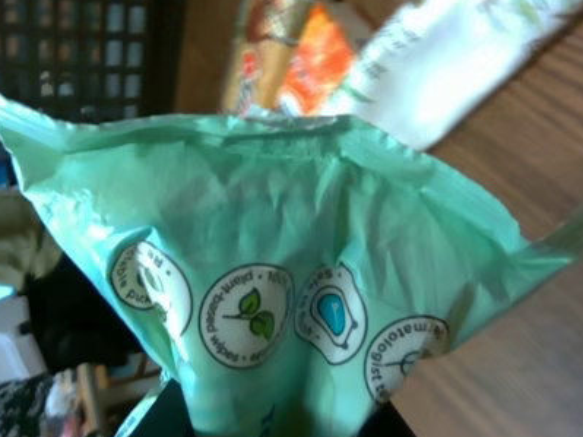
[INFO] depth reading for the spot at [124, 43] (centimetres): 49.2
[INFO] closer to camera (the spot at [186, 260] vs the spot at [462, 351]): spot at [186, 260]
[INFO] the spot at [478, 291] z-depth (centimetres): 6.7
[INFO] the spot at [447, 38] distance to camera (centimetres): 17.9
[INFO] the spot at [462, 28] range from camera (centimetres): 17.4
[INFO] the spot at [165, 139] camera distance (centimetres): 6.8
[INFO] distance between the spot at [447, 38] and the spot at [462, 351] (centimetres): 14.0
